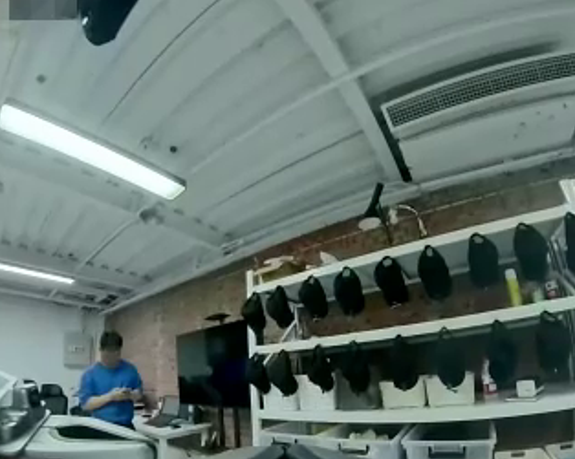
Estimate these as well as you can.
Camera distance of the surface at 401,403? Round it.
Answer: approx. 46in
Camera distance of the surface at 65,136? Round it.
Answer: approx. 51in
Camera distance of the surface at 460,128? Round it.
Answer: approx. 62in
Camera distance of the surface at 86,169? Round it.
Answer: approx. 81in
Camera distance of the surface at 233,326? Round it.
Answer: approx. 84in
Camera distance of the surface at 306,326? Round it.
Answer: approx. 87in
